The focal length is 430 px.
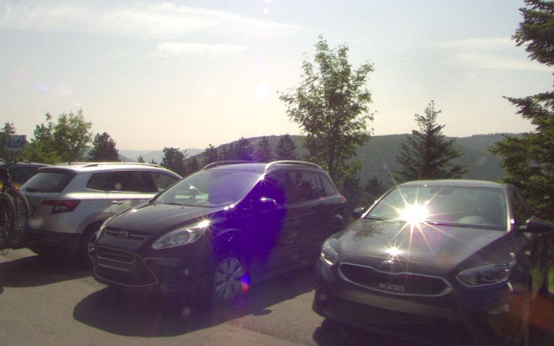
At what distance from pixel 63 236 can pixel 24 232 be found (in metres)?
0.63

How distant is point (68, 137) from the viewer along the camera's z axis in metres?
20.5

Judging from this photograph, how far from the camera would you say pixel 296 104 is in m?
10.3

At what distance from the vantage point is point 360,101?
30.7 ft

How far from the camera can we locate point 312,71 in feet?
32.8

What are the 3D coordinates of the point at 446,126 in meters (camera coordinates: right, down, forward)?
(7.78, -2.07, 20.10)

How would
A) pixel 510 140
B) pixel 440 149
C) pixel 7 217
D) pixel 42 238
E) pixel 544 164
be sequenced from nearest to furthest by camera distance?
pixel 7 217 → pixel 42 238 → pixel 510 140 → pixel 544 164 → pixel 440 149

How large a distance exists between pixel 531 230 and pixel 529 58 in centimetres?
810

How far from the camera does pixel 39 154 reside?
3520 centimetres

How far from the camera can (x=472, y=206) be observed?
20.2 feet

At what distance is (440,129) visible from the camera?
20.2m

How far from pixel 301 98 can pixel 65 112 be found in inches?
640

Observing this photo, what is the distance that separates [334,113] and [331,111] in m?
0.25

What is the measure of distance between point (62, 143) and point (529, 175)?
63.5 feet

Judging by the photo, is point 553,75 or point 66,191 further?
point 553,75

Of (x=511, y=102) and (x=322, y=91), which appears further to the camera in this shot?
(x=511, y=102)

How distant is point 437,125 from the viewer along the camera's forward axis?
2076cm

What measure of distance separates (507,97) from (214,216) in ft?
30.2

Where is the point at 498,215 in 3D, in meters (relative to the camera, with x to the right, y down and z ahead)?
(2.62, 0.47, 5.25)

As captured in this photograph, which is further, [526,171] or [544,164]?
[526,171]

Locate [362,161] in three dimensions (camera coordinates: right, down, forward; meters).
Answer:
(2.10, -0.28, 10.70)

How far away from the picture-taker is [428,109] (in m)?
20.6

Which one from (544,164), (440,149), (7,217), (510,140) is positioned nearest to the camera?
(7,217)
